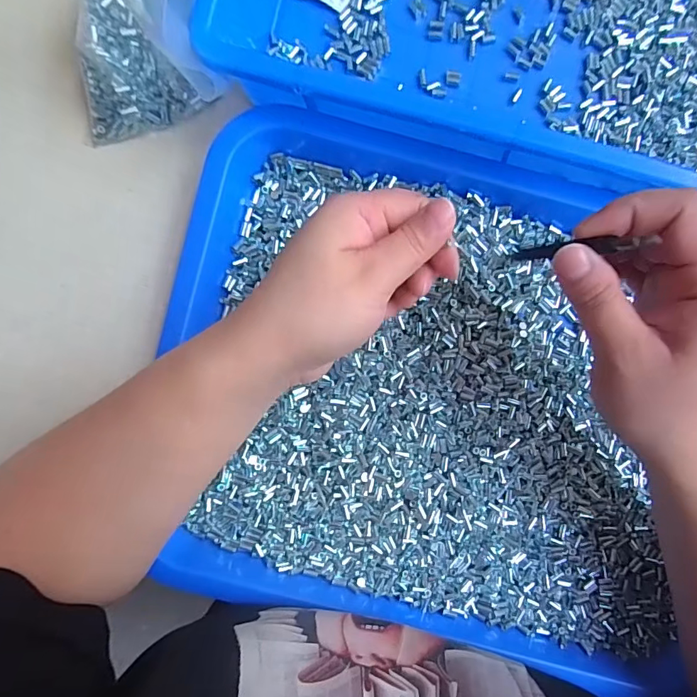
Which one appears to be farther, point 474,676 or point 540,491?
point 540,491

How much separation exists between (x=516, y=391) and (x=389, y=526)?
0.394 feet

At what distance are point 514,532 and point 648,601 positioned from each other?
108mm

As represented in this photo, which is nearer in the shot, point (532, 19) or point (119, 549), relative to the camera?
point (119, 549)

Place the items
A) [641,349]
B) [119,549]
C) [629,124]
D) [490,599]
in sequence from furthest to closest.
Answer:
[629,124]
[490,599]
[119,549]
[641,349]

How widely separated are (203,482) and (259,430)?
5.7 cm

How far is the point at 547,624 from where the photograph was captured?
0.865 feet

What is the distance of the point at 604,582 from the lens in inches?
10.47

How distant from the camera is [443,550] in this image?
275mm

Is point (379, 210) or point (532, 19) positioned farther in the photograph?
point (532, 19)

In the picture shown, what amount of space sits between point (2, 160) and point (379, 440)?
1.015ft

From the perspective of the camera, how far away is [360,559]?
0.939ft

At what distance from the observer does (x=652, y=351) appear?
0.541 ft

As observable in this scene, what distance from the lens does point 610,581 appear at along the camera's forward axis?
266 mm

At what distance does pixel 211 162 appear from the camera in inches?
12.26

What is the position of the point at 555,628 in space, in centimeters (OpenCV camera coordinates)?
(13.5, 18.4, 26.2)

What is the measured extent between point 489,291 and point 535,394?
0.235ft

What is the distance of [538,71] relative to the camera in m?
0.32

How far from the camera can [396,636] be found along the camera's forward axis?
0.23 meters

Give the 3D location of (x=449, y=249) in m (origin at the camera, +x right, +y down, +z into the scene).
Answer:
(0.050, -0.045, 0.227)

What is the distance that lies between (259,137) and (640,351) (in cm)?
25.7

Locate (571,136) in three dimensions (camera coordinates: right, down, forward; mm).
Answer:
(149, -136, 311)

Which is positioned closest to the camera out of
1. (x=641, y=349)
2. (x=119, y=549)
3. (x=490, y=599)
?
(x=641, y=349)
